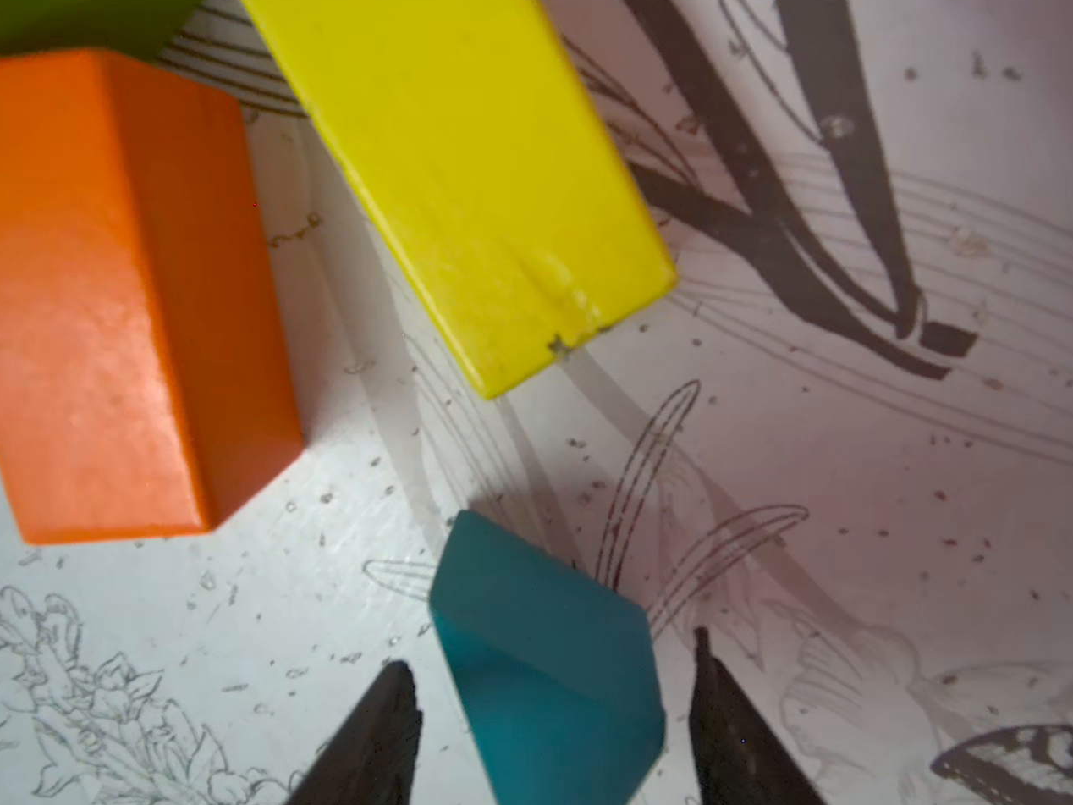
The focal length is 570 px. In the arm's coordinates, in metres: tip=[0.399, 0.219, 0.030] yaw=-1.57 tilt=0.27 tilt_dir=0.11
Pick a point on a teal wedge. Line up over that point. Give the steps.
Teal wedge: at (545, 716)
Going straight down, the gripper lands at: (552, 696)
Offset right in the image ≈ -0.001 m
Offset up in the image ≈ 0.004 m
Image right, in the arm's axes = (cos(yaw), sin(yaw)) = (cos(-1.57), sin(-1.57)) = (0.001, -1.000)
Image up, in the arm's axes = (-sin(yaw), cos(yaw)) = (1.000, 0.001)
Move = offset right × image right + offset up × image up = -0.001 × (0.001, -1.000) + 0.004 × (1.000, 0.001) = (0.004, 0.001) m
Goal = tip + move = (0.399, 0.219) + (0.004, 0.001) = (0.403, 0.220) m
Length of the move = √(0.004² + 0.001²) = 0.004 m
Lined up before the move (within 0.02 m)? 0.004 < 0.02, so yes
